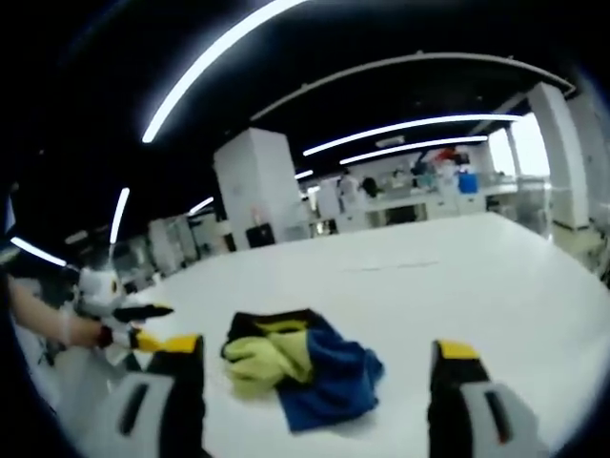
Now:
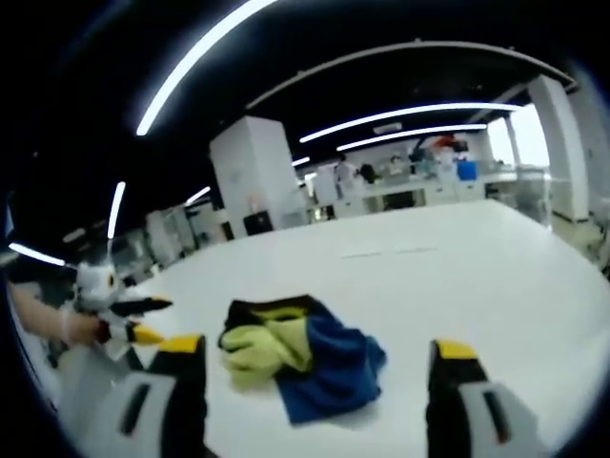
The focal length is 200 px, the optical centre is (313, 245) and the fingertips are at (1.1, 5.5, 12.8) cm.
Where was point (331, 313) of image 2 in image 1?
[331, 327]
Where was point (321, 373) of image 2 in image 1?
[321, 384]
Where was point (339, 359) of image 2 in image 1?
[338, 370]
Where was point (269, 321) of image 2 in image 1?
[271, 333]
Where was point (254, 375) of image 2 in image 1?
[256, 385]
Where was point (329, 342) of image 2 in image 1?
[329, 354]
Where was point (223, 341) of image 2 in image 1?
[226, 351]
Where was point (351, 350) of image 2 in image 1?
[349, 362]
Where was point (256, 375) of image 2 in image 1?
[258, 385]
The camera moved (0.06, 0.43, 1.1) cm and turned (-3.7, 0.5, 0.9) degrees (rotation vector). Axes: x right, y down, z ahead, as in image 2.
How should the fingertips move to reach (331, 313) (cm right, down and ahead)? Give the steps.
Match in image 1: (331, 327)
Lens distortion: small
Without the rotation = (331, 327) rotated by (3.7, -0.5, -0.9) degrees = (330, 312)
Parallax in x = 330 - 331 = -1 px, too small to triangulate
Depth ~ 24.4 cm
Right of the camera ~ 2.3 cm
Down from the camera ~ 8.6 cm
Offset = (right, down, depth) - fingertips = (2.3, 8.6, 24.4) - (1.1, 5.5, 12.8) = (1.2, 3.1, 11.6) cm
If I closed now, would that point be between the fingertips? no
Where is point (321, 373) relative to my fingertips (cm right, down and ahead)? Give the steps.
Match in image 1: (321, 384)
Lens distortion: too large to triangulate
Depth ~ 19.5 cm
Right of the camera ~ 0.9 cm
Down from the camera ~ 14.5 cm
Offset = (right, down, depth) - fingertips = (0.9, 14.5, 19.5) - (1.1, 5.5, 12.8) = (-0.2, 9.0, 6.7) cm
If I closed now, would that point be between the fingertips? no
